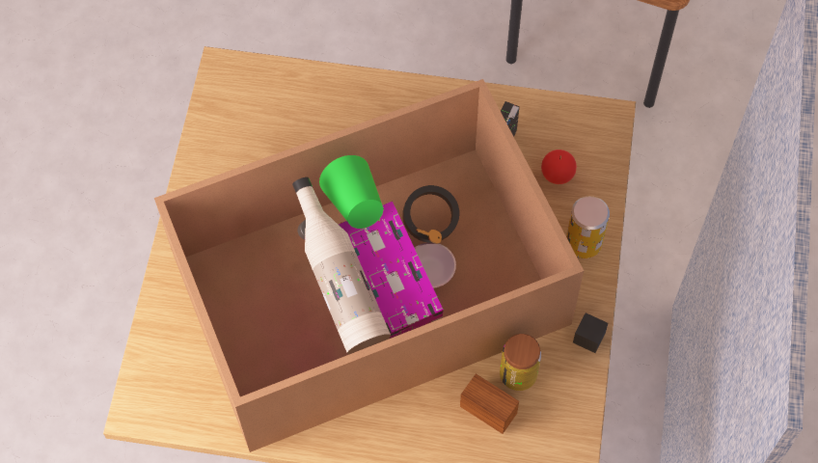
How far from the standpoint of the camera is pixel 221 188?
2505 millimetres

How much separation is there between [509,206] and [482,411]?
1.298 feet

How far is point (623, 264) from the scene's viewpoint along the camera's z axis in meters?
3.650

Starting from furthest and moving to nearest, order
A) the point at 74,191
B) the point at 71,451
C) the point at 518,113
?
the point at 74,191 → the point at 71,451 → the point at 518,113

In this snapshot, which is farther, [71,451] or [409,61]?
[409,61]

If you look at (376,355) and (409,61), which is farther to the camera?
(409,61)

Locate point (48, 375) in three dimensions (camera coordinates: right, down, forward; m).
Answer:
(-0.857, 0.343, 3.527)

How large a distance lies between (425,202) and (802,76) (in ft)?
2.480

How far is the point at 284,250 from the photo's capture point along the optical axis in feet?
8.744

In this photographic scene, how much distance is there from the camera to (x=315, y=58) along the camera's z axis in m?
3.930

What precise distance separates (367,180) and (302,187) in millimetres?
110

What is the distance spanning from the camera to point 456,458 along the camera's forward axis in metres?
2.490

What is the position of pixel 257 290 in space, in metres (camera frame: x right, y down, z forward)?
(-0.269, 0.105, 2.629)

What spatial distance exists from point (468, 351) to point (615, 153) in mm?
513

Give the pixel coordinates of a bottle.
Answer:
(340, 275)

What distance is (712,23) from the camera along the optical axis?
3.972 m

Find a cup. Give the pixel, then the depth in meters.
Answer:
[352,190], 2.460 meters

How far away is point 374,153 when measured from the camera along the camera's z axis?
2.616m

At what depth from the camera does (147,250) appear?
3676mm
